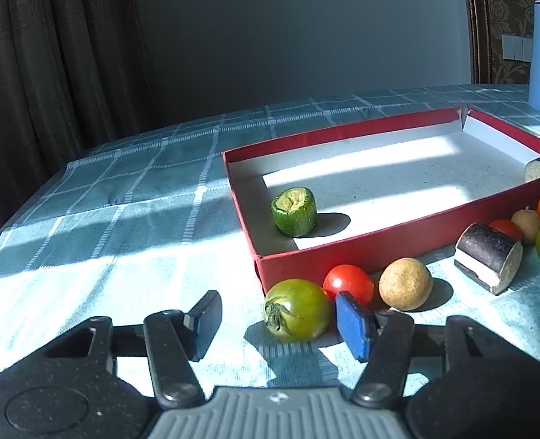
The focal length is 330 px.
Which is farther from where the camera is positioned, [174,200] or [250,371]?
[174,200]

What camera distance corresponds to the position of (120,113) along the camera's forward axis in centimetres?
108.7

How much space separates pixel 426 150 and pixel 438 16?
933 mm

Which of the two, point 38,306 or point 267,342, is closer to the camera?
point 267,342

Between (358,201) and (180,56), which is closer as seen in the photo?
(358,201)

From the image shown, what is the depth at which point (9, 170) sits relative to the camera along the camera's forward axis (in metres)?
0.679

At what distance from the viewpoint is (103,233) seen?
11.71 inches

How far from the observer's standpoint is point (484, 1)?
73.5cm

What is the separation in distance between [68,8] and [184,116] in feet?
2.219

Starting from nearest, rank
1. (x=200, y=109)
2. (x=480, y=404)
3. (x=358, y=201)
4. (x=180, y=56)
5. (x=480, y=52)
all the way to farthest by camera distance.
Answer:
(x=480, y=404) → (x=358, y=201) → (x=480, y=52) → (x=180, y=56) → (x=200, y=109)

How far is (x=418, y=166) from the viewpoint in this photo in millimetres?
309

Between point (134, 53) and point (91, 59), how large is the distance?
1.093 ft

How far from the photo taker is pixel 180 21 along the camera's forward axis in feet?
3.552

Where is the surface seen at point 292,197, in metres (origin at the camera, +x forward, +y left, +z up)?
(0.240, -0.017, 0.016)

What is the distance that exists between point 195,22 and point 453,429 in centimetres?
133.9

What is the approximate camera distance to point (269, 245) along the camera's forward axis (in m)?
0.238

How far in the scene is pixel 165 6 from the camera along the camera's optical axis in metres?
1.053

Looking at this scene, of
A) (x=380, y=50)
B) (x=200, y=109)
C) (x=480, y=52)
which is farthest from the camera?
(x=200, y=109)

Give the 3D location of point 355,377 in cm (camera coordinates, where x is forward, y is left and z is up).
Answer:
(13.7, -3.9, -7.3)

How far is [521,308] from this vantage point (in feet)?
0.463

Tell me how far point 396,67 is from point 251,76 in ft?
1.768

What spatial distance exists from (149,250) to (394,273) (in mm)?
193

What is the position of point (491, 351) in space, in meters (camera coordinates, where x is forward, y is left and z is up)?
(0.066, -0.057, -0.034)
